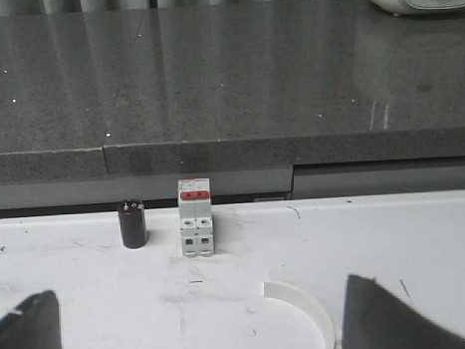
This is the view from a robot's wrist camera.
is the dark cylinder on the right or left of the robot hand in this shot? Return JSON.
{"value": "left"}

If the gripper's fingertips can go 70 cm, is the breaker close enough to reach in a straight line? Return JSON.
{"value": true}

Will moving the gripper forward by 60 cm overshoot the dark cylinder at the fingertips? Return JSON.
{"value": true}

